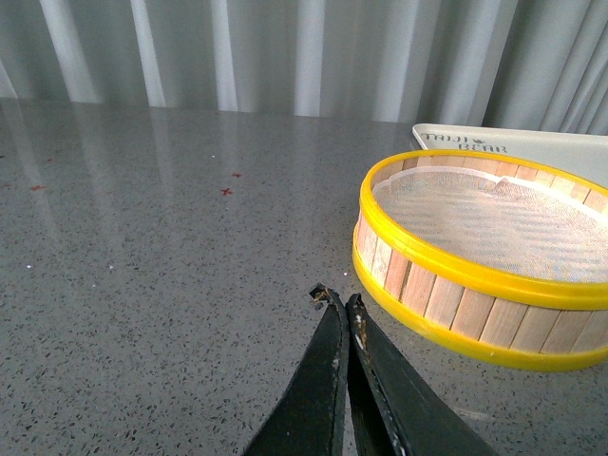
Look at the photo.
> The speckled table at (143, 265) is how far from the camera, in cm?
30.6 cm.
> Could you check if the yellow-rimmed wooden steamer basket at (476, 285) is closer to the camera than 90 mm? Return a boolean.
False
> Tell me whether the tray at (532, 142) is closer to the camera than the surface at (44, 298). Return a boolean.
False
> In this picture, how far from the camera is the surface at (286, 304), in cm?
27.6 cm.
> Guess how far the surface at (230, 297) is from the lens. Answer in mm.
279 mm.
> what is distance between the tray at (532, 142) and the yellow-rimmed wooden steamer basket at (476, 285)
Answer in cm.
59.6 cm.
